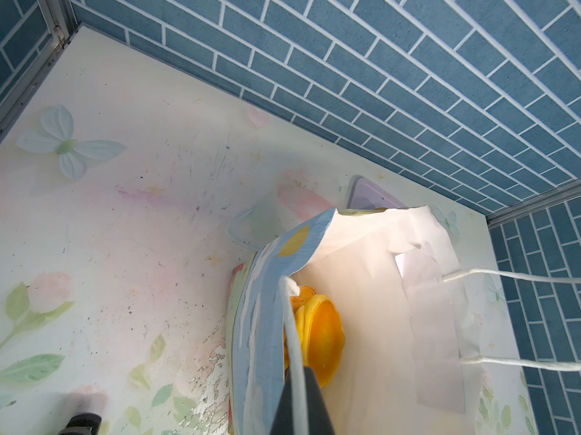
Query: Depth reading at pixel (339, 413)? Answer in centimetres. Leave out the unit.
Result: 23.8
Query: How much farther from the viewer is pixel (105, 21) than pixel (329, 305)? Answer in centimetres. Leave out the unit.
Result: 20.0
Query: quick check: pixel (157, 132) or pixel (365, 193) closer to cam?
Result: pixel (157, 132)
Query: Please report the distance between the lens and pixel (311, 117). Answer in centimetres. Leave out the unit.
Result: 57.4
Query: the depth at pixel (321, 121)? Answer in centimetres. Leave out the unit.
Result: 58.4
